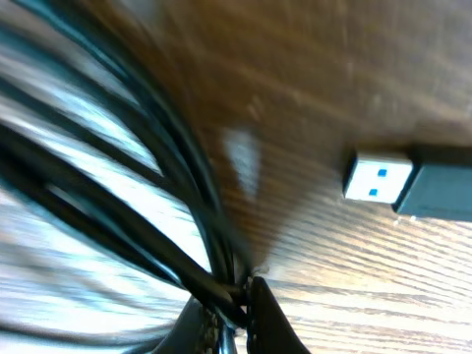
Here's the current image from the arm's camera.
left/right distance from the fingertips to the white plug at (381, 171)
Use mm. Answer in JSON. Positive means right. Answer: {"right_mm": 33}
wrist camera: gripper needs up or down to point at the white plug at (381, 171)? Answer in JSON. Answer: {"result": "up"}
